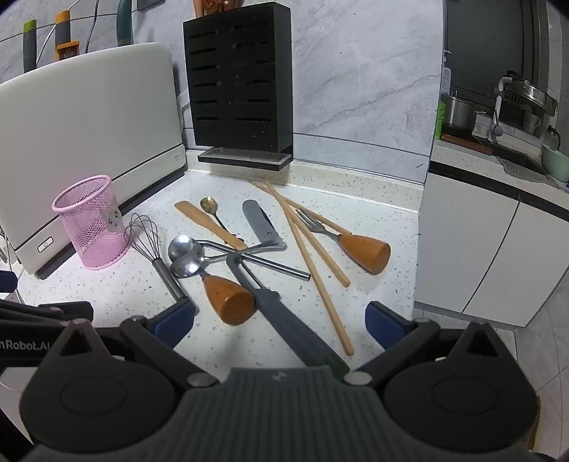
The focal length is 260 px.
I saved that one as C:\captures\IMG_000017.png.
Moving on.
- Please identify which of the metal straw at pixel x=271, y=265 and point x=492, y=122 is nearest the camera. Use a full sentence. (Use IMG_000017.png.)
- Between point x=492, y=122 and the metal straw at pixel x=271, y=265, the nearer to the camera turns out to be the metal straw at pixel x=271, y=265.
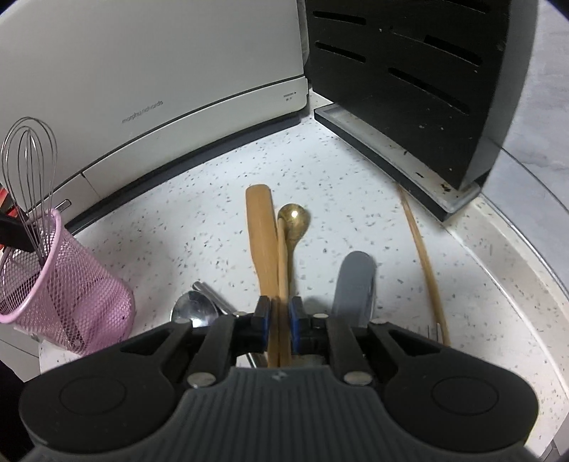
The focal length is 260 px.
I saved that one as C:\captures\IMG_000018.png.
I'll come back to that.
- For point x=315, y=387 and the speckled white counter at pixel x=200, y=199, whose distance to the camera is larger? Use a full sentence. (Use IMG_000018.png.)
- Of point x=315, y=387 and the speckled white counter at pixel x=200, y=199, the camera is farther from the speckled white counter at pixel x=200, y=199.
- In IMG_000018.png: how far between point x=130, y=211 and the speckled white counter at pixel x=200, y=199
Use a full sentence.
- The straight-line distance between point x=130, y=211 and the speckled white counter at pixel x=200, y=199 is 8.7 cm.
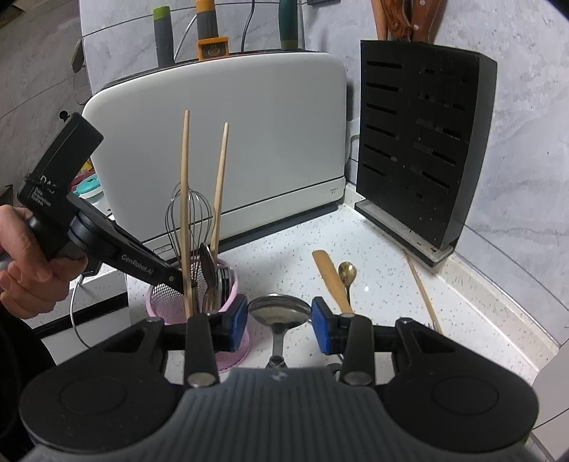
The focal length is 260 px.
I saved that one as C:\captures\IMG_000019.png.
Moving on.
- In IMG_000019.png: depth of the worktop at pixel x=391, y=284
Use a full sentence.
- The z-distance from the camera to the worktop at pixel x=391, y=284 is 33.7 cm.
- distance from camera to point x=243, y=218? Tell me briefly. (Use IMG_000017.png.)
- Point x=243, y=218 lies at roughly 37.3 cm from the camera.
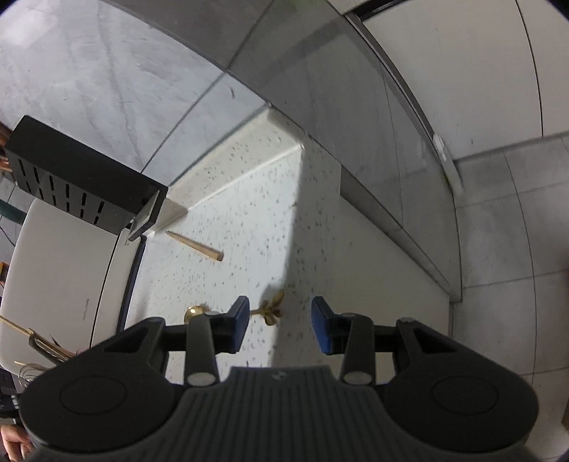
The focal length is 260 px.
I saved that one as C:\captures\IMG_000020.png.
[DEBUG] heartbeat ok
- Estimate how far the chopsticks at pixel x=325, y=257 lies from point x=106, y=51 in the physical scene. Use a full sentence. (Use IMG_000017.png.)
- From point x=106, y=51 to the chopsticks at pixel x=325, y=257 it is 43.5 cm.
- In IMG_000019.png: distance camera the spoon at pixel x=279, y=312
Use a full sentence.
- The spoon at pixel x=279, y=312 has a depth from the camera of 13.9 cm.
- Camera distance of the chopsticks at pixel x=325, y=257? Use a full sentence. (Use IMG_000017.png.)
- The image puts the chopsticks at pixel x=325, y=257 at a depth of 29.2 cm.
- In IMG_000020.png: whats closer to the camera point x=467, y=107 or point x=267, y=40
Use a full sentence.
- Between point x=467, y=107 and point x=267, y=40, the one that comes first in depth is point x=267, y=40.
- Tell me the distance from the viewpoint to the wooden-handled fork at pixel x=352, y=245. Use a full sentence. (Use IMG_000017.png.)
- Seen from the camera, the wooden-handled fork at pixel x=352, y=245 lies at a depth of 28.7 cm.
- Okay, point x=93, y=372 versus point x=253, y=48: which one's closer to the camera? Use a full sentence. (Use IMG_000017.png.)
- When point x=93, y=372 and point x=253, y=48 are compared by distance to the camera, the closer is point x=93, y=372.
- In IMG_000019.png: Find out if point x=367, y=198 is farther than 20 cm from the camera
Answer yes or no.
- yes
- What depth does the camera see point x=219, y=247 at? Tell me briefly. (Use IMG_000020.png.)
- Looking through the camera, point x=219, y=247 is about 25.2 cm away.
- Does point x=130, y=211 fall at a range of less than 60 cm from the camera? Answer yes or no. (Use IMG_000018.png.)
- yes
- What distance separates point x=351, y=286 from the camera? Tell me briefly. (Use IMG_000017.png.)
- The camera's distance to point x=351, y=286 comes out to 26.4 cm.
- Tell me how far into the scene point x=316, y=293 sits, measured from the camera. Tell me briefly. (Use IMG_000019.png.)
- The z-distance from the camera to point x=316, y=293 is 33.8 cm.
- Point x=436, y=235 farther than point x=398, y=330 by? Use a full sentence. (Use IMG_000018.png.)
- From the viewpoint, point x=436, y=235 is farther than point x=398, y=330 by approximately 11.8 cm.
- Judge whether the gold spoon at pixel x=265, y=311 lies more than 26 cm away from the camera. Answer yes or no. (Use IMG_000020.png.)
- no
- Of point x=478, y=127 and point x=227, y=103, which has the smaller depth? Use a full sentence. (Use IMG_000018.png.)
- Looking at point x=478, y=127 and point x=227, y=103, the camera sits closer to point x=478, y=127.
